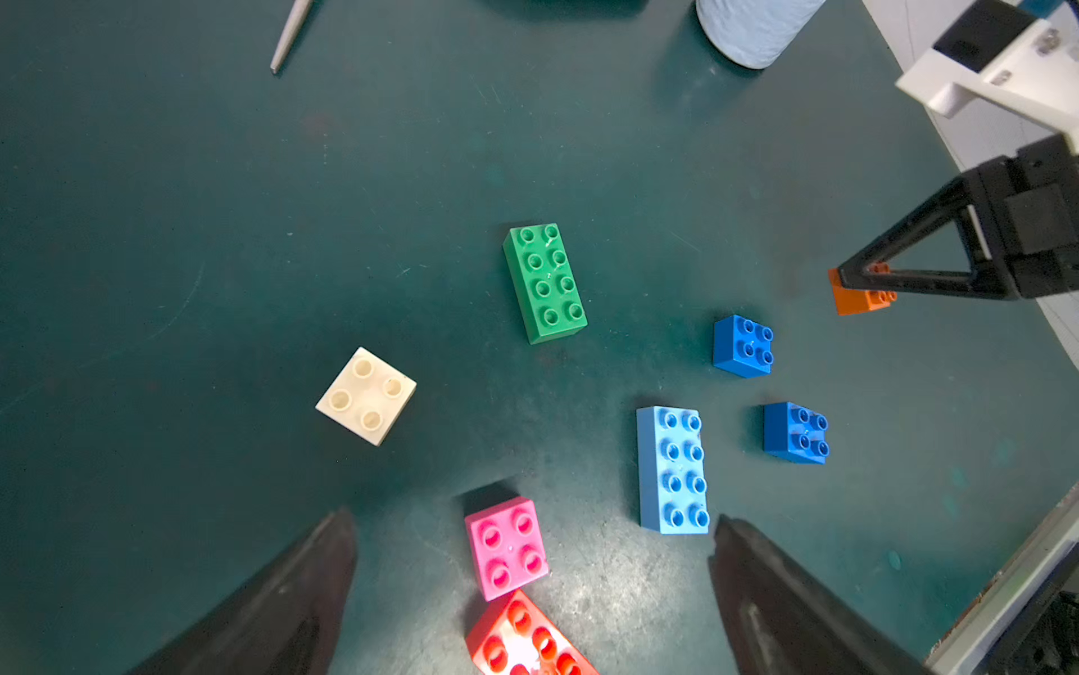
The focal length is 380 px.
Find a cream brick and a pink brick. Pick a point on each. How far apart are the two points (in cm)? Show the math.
Cream brick: pixel (366, 395), depth ≈ 17.2 cm
Pink brick: pixel (506, 548), depth ≈ 17.3 cm
Gap in the image plane ≈ 9.1 cm
Depth gap = 17.3 - 17.2 = 0.1 cm
Total distance = √(gap in the image plane² + depth gap²) = √(9.1² + 0.1²) = 9.1 cm
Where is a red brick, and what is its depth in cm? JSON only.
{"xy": [526, 643], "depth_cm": 16.5}
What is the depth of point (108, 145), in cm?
18.3
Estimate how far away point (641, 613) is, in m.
0.202
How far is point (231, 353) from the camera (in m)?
0.176
